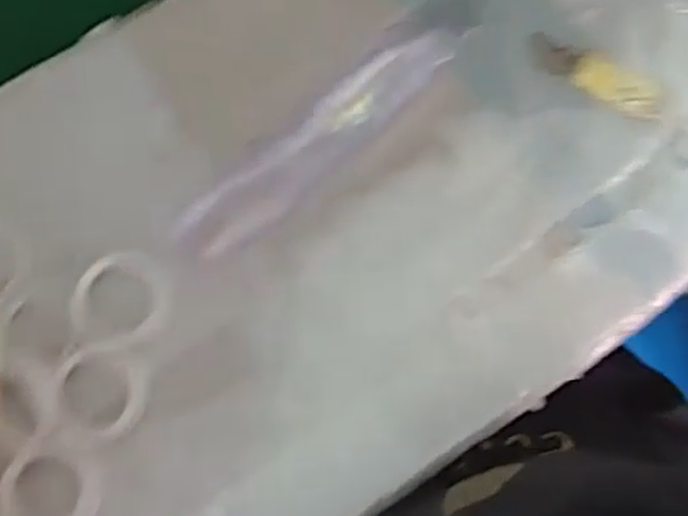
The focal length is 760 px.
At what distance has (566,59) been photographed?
1.480ft

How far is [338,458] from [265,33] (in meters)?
0.261

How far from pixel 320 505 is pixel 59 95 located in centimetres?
29.5

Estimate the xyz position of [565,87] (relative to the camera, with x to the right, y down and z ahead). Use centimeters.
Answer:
(13.4, -10.4, 44.8)

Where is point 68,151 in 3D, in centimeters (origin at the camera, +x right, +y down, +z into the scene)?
(-16.7, -6.6, 48.3)

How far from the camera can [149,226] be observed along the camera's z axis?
0.465 m

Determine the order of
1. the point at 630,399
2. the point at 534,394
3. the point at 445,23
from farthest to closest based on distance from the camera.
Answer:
the point at 630,399
the point at 445,23
the point at 534,394

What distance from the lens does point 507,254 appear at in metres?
0.437

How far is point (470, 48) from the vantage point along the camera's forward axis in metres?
0.461

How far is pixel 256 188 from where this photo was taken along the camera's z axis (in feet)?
1.531

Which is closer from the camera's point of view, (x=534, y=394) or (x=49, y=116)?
(x=534, y=394)

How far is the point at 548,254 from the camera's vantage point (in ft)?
1.426

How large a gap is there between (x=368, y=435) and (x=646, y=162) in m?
0.226

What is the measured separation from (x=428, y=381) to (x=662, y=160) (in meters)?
0.189

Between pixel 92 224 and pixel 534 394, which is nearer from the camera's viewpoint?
pixel 534 394

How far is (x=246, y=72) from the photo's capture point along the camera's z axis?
480 mm

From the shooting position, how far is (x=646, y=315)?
0.428 m

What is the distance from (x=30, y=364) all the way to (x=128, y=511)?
0.097 meters

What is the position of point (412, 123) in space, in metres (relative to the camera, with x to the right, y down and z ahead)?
(0.042, -0.082, 0.461)

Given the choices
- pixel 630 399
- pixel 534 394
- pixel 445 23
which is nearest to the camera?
pixel 534 394

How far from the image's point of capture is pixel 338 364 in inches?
17.64

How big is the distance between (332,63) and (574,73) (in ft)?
0.492

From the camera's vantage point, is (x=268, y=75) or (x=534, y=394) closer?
(x=534, y=394)
